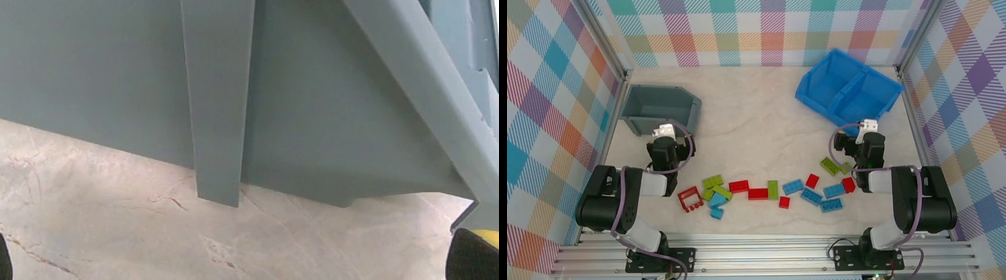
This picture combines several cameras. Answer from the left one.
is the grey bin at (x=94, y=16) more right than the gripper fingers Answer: no
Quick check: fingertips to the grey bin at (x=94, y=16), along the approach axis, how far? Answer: 3 cm
